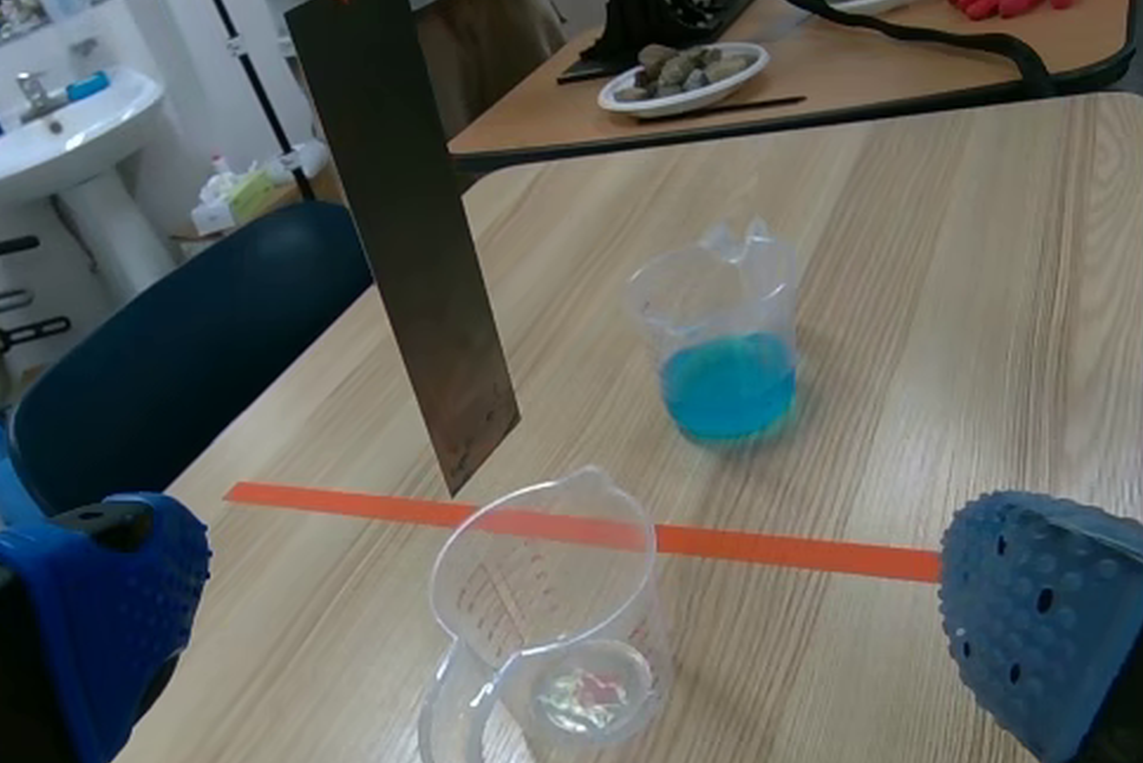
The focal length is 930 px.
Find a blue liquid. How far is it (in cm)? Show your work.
Location: (726, 388)
Endpoints: (664, 401), (793, 375)
Span in the image = √((793 - 664)² + (401 - 375)²) = 132 px
Physical span ≈ 7.2 cm
Distance from the camera = focal length · physical span / span in the image = 930 · 7.2 / 132 = 50.7 cm
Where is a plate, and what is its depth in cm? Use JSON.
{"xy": [690, 100], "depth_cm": 92.3}
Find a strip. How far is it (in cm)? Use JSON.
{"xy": [879, 561], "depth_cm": 42.7}
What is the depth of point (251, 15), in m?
2.218
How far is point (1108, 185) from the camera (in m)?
0.613
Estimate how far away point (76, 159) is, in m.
2.237
